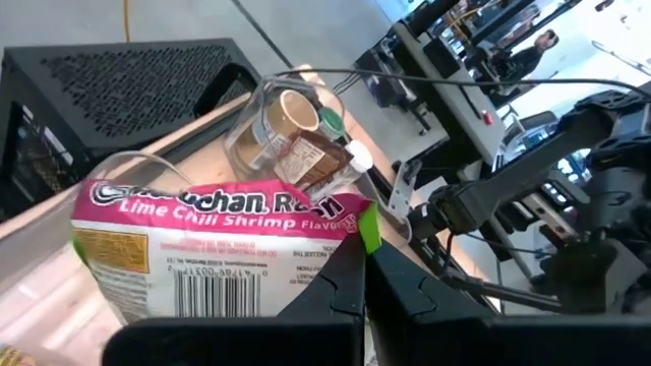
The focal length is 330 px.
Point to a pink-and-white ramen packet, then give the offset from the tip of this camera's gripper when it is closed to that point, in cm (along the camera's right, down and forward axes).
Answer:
[213,239], offset (-4.7, -0.2, -0.4)

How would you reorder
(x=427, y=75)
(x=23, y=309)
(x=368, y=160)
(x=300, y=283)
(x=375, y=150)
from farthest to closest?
(x=427, y=75), (x=375, y=150), (x=368, y=160), (x=23, y=309), (x=300, y=283)

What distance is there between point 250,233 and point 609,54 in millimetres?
5755

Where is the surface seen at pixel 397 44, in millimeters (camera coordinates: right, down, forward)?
(188, -387, 892)

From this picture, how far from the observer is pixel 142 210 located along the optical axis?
109 mm

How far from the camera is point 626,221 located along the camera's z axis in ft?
0.84

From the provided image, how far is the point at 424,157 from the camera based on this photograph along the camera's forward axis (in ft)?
3.13

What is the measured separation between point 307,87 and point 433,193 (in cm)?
32.3

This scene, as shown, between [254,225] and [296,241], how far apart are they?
0.01 m

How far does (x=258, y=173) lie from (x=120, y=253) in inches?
12.46

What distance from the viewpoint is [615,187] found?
0.943 feet

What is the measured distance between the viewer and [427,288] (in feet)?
0.22

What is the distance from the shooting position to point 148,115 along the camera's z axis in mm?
694

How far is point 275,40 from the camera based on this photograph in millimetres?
2336

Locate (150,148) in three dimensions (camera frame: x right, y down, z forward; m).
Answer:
(-0.186, -0.039, 0.342)

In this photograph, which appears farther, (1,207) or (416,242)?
(1,207)

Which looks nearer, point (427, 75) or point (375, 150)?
point (375, 150)

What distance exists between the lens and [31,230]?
8.32 inches
